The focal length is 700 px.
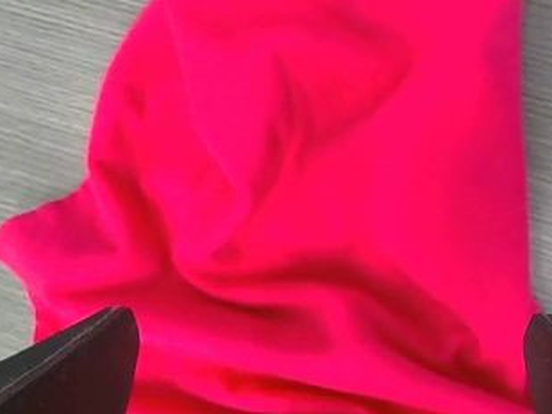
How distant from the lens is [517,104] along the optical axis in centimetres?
21.3

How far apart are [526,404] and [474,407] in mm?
19

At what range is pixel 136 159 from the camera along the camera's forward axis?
258mm

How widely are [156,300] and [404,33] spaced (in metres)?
0.127

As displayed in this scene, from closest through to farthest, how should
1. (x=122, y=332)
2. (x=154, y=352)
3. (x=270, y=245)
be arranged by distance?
(x=122, y=332) < (x=270, y=245) < (x=154, y=352)

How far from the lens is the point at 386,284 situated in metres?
0.229

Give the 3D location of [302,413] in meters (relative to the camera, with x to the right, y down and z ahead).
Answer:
(0.010, 0.074, 0.247)

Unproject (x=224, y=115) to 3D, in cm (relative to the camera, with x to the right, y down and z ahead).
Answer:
(-1.6, -2.9, 22.6)

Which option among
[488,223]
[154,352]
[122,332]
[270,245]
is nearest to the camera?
[122,332]

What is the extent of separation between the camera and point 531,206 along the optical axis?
0.228 m

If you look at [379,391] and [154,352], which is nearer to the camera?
[379,391]

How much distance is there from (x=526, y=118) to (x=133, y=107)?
0.446ft

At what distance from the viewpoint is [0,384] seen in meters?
0.100

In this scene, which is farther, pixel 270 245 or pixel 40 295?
pixel 40 295

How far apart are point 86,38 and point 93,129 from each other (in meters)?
0.037

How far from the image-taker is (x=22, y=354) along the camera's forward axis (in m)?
0.114

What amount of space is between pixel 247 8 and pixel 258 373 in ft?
0.406

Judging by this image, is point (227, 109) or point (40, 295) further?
point (40, 295)

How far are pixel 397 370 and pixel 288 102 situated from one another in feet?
0.303

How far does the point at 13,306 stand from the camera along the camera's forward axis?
307 millimetres

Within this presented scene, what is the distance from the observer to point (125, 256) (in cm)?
25.9

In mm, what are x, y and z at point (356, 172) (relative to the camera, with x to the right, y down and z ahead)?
(26, -11, 225)

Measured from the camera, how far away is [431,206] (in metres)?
0.218
